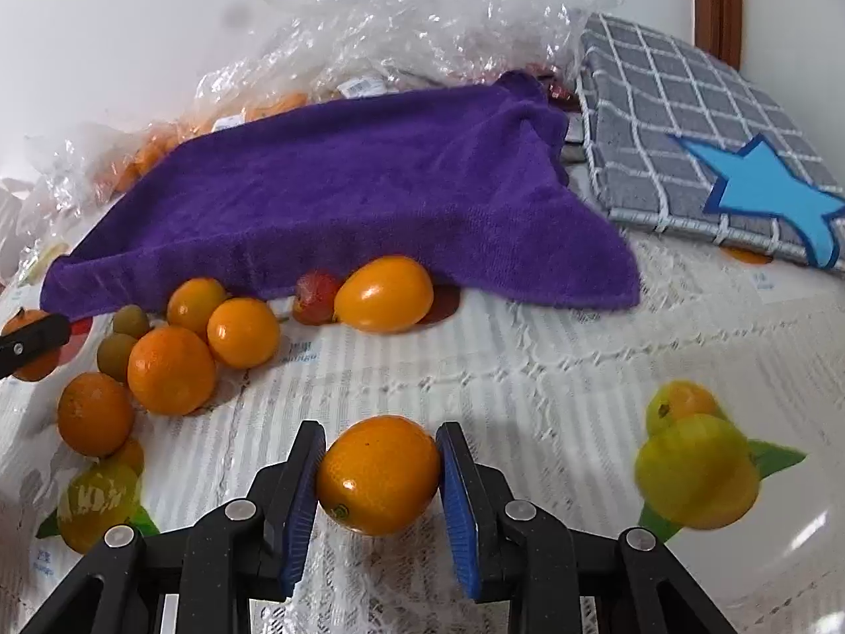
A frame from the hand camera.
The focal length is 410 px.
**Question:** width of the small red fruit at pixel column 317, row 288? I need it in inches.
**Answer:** Around 0.8 in

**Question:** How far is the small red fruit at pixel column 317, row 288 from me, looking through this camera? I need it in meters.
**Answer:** Around 0.184 m

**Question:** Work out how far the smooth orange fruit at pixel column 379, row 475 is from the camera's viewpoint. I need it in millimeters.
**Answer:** Around 95 mm

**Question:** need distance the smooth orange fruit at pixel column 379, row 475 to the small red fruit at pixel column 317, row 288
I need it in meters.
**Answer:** Around 0.108 m

